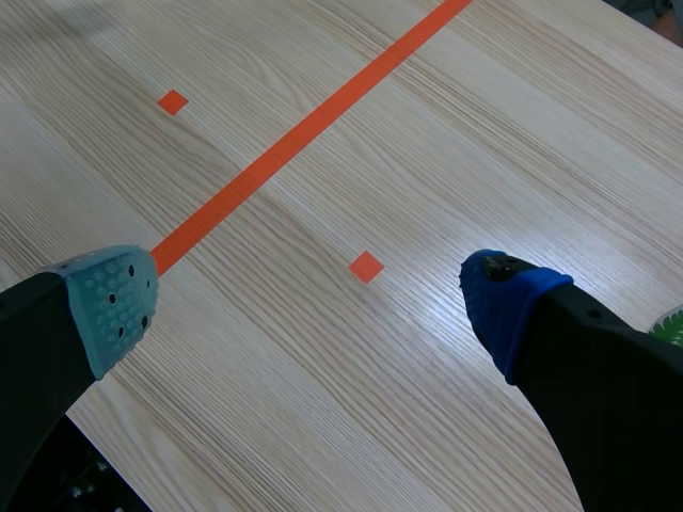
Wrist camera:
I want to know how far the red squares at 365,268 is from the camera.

I'd say 315 millimeters.

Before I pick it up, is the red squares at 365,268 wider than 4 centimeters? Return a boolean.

False

